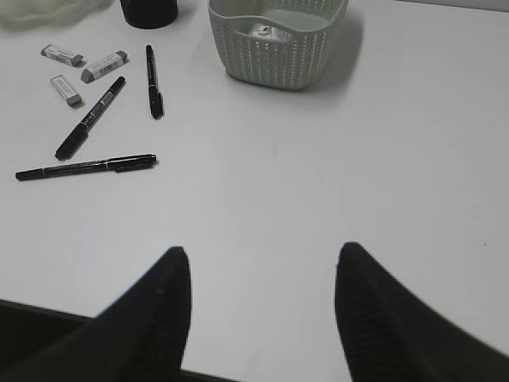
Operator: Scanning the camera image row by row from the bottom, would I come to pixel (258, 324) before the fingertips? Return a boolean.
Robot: True
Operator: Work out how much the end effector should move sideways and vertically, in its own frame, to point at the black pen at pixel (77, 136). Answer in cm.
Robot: 19.6 cm to the left and 6.3 cm down
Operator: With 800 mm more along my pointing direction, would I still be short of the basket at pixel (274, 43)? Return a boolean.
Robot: False
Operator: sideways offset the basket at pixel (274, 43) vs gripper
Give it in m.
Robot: 0.017 m to the right
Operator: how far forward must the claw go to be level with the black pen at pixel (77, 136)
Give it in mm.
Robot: 345 mm
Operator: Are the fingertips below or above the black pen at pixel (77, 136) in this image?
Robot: Below
